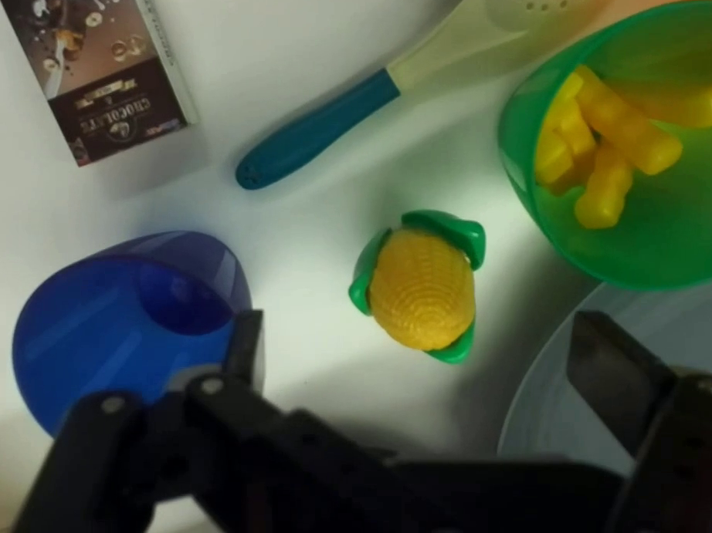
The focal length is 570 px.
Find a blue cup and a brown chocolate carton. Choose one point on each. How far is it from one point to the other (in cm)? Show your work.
Blue cup: pixel (94, 317), depth ≈ 22.6 cm
Brown chocolate carton: pixel (105, 62), depth ≈ 20.8 cm
Difference across the image ≈ 9.7 cm
Depth difference = 22.6 - 20.8 = 1.8 cm
Straight-line distance = √(difference across the image² + depth difference²) = √(9.7² + 1.8²) = 9.9 cm
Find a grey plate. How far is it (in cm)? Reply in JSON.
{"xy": [546, 421], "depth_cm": 25.9}
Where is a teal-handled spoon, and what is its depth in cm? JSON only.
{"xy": [426, 64], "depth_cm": 21.4}
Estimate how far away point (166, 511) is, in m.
0.29
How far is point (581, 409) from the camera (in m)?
0.26
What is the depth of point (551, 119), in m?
0.19
